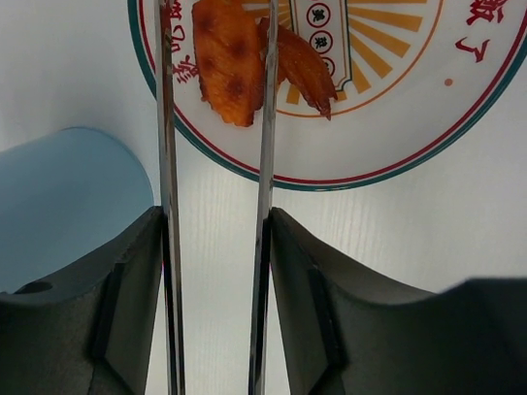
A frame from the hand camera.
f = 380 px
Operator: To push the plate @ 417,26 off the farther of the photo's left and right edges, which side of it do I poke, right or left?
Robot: Right.
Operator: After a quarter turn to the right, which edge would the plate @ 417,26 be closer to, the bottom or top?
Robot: Bottom.
